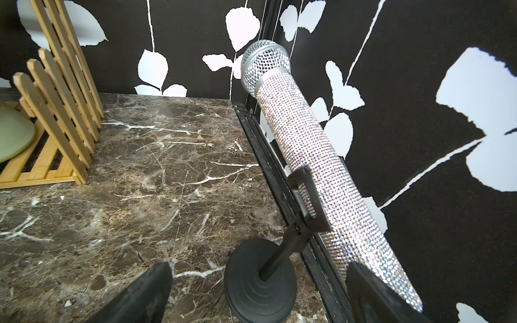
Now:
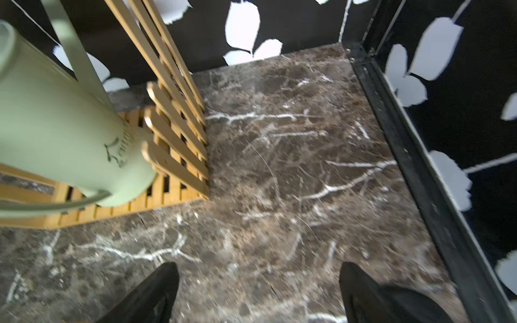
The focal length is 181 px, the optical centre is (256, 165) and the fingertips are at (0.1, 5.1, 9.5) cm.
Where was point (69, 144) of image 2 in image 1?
out of view
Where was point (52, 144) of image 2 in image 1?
out of view
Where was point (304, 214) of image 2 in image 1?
[185, 195]
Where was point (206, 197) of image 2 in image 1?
[82, 179]
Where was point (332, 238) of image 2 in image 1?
[207, 211]
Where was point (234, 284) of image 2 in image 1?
[93, 258]
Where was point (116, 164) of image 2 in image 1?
out of view
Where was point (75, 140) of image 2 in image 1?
out of view
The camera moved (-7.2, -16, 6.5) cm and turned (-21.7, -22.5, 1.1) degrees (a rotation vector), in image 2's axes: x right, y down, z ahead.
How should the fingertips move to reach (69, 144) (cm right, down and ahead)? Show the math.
Same point in image 1: out of view, so can't triangulate
Estimated depth ≈ 20.6 cm
Right of the camera = (x − centre x) × depth ÷ focal length = (69 − 256) × 20.6 ÷ 181 = -21.3 cm
Down from the camera = (y − centre y) × depth ÷ focal length = (144 − 165) × 20.6 ÷ 181 = -2.4 cm
Offset = (right, down, depth) − fingertips = (-21.3, -2.4, 20.6) − (0.1, 5.1, 9.5) = (-21.4, -7.5, 11.1) cm
Would the fingertips close on that exact spot? no
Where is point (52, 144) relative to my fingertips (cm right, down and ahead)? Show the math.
Same point in image 1: out of view, so can't triangulate
Estimated depth ≈ 19.6 cm
Right of the camera ≈ -22.1 cm
Down from the camera ≈ -2.1 cm
Offset = (right, down, depth) − fingertips = (-22.1, -2.1, 19.6) − (0.1, 5.1, 9.5) = (-22.2, -7.2, 10.1) cm
Would the fingertips close on that exact spot? no
